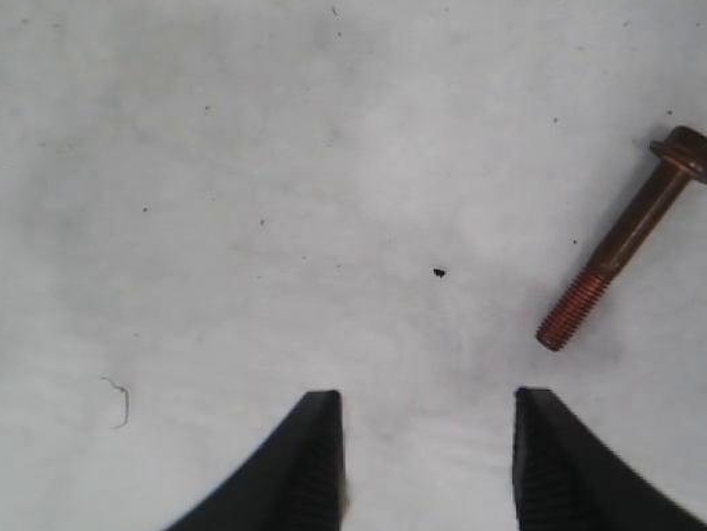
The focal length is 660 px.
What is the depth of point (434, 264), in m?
0.21
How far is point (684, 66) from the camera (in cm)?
19.8
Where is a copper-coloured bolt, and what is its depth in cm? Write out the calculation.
Location: (628, 239)
Edges: (556, 301), (705, 137)
Size in the image = √((705 - 556)² + (301 - 137)²) = 222 px
Real size ≈ 6.3 cm
Depth = focal length × real size / size in the image = 660 × 6.3 / 222 = 18.7 cm
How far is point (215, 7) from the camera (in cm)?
22.4
